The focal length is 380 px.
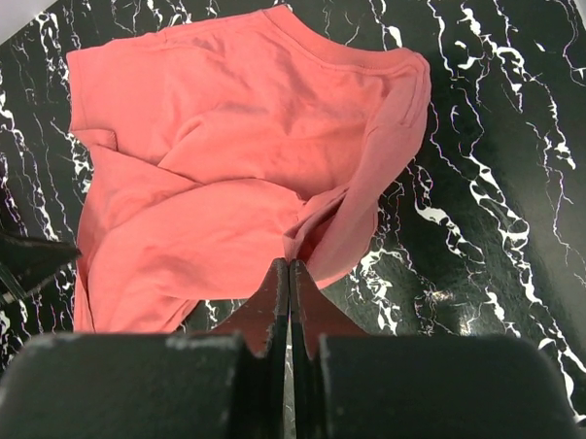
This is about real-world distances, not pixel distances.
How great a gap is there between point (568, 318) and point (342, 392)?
415 mm

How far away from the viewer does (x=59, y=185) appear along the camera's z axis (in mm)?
566

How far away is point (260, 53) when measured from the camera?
1.448 ft

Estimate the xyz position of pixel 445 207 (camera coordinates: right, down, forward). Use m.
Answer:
(0.154, -0.012, 0.383)

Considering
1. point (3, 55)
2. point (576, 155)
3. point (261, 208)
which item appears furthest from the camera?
point (3, 55)

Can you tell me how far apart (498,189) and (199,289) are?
341mm

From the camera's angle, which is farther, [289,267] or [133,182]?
[133,182]

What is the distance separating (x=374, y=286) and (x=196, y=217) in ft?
0.731

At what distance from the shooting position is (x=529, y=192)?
35.7 cm

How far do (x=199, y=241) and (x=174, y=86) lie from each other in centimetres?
20.2

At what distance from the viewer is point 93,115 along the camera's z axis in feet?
1.750

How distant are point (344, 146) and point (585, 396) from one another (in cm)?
33.2

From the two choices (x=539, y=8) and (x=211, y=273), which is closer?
(x=539, y=8)

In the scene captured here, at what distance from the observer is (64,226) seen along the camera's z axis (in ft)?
1.859

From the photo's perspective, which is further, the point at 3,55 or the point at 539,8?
the point at 3,55

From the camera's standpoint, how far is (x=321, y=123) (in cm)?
40.9

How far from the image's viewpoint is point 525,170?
0.357m

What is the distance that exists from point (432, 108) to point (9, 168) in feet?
2.087

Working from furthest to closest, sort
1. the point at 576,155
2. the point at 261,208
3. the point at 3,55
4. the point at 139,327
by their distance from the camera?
the point at 3,55, the point at 139,327, the point at 261,208, the point at 576,155

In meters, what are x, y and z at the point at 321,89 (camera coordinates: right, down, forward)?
(0.031, -0.143, 0.417)

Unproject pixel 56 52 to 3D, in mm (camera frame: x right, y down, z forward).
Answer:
(-349, -246, 555)

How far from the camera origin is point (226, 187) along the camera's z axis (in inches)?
17.48

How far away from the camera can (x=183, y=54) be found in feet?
1.562
